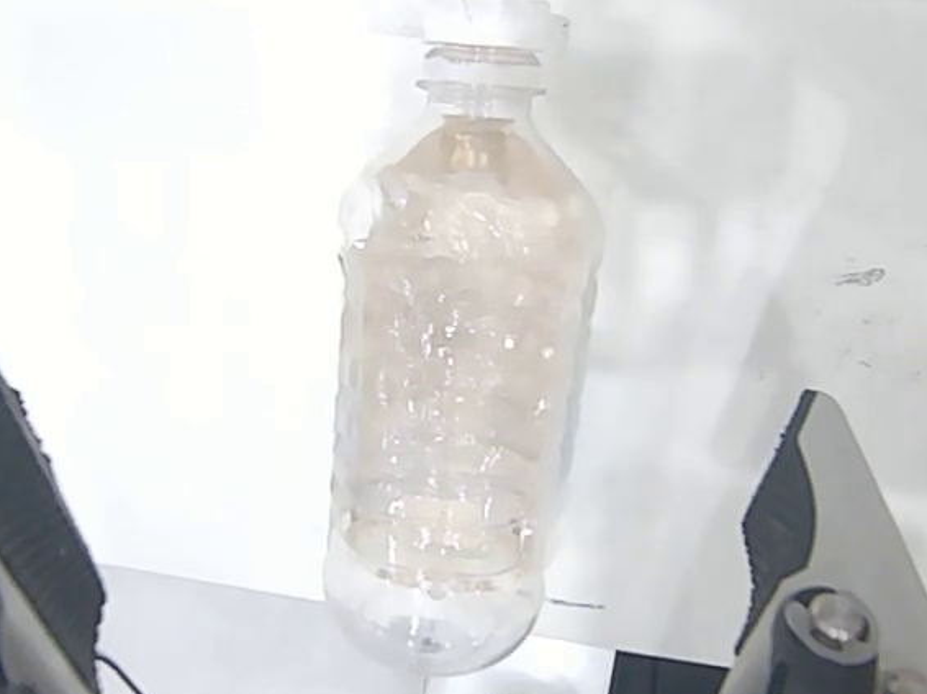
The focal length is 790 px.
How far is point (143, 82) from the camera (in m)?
0.236
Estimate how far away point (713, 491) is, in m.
0.258
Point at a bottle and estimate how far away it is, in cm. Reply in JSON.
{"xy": [472, 241], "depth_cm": 18.1}
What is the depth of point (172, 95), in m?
0.236
